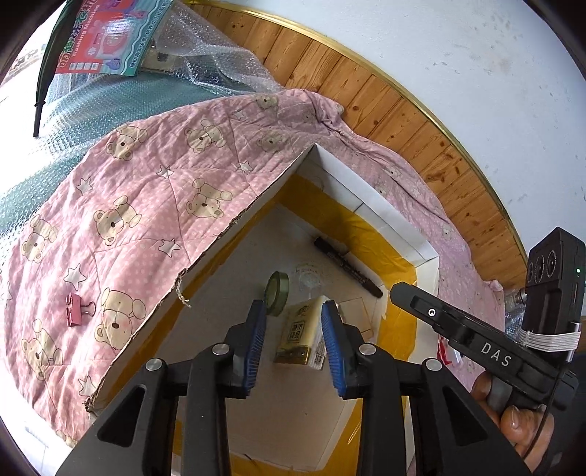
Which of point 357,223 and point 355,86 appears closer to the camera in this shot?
point 357,223

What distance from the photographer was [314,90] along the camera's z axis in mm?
505

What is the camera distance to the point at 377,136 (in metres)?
0.53

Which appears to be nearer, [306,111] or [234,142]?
[234,142]

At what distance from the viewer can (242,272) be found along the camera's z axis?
0.848 feet

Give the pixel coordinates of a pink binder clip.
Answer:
(75,309)

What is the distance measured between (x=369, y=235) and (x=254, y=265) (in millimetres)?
156

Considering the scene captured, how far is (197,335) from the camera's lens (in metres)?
0.20

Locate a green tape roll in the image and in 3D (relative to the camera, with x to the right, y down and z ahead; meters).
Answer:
(277, 293), at (-0.016, 0.046, 0.229)

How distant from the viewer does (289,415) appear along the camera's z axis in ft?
0.65

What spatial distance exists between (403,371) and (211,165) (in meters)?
0.33

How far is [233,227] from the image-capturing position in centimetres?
14.7

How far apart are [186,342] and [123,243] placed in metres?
0.13

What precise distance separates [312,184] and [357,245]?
109 mm

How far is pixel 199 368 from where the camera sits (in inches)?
2.59

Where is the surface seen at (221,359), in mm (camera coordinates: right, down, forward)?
(-26, 41, 73)

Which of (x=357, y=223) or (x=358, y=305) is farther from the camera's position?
(x=357, y=223)

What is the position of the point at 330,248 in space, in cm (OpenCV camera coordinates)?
(5.5, 0.1, 32.7)

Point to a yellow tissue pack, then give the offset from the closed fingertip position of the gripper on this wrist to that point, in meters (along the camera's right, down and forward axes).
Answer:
(302, 333), offset (0.009, 0.048, 0.076)

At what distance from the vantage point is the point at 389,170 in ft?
1.81

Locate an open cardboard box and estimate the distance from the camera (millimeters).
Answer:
[384,216], 261 millimeters

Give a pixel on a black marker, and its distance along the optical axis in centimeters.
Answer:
[348,265], 32.8 centimeters
